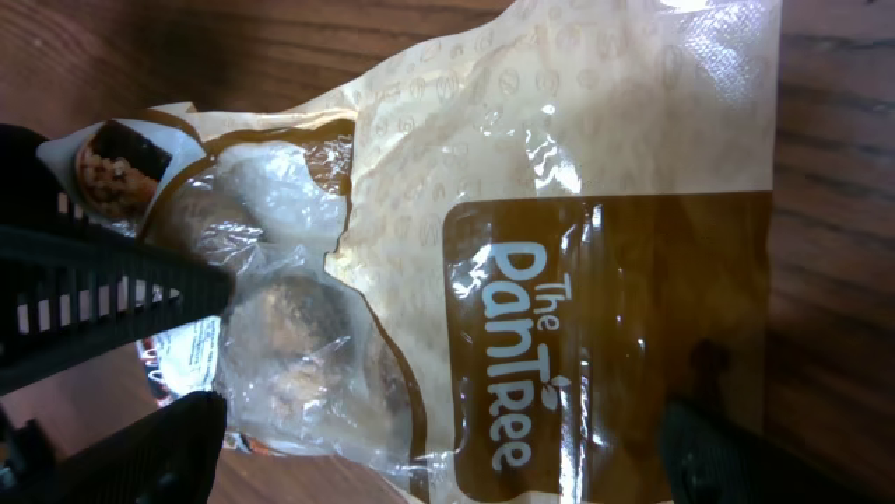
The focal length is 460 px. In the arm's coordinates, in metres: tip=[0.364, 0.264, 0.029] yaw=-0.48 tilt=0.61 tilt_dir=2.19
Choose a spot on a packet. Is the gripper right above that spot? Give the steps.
Packet: pixel (523, 251)
Where the gripper would land: (470, 394)
Offset right in the picture ≈ 0.010 m
Offset up in the picture ≈ 0.033 m
Picture right, in the arm's axes = (cos(yaw), sin(yaw)) = (cos(-0.48), sin(-0.48)) = (0.887, -0.462)
Picture up, in the arm's axes = (-sin(yaw), cos(yaw)) = (0.462, 0.887)
Move = offset right · picture right + offset up · picture up = 0.010 · (0.887, -0.462) + 0.033 · (0.462, 0.887) = (0.024, 0.025) m
New position = tip + move = (0.364, 0.264) + (0.024, 0.025) = (0.388, 0.289) m
Distance to move = √(0.024² + 0.025²) = 0.035 m
Lined up (within 0.02 m)? 0.035 ≥ 0.02, so no
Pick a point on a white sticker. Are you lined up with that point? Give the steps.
White sticker: pixel (185, 343)
Where the gripper would land: (470, 394)
Offset right in the picture ≈ -0.118 m
Offset up in the picture ≈ -0.012 m (measured in the arm's xy plane; from this camera angle, the point appears above the landing spot)
Picture right, in the arm's axes = (cos(yaw), sin(yaw)) = (cos(-0.48), sin(-0.48)) = (0.887, -0.462)
Picture up, in the arm's axes = (-sin(yaw), cos(yaw)) = (0.462, 0.887)
Move = offset right · picture right + offset up · picture up = -0.118 · (0.887, -0.462) + (-0.012) · (0.462, 0.887) = (-0.110, 0.044) m
New position = tip + move = (0.364, 0.264) + (-0.110, 0.044) = (0.254, 0.308) m
Distance to move = √((-0.110)² + 0.044²) = 0.118 m
Lined up (within 0.02 m)? 0.118 ≥ 0.02, so no
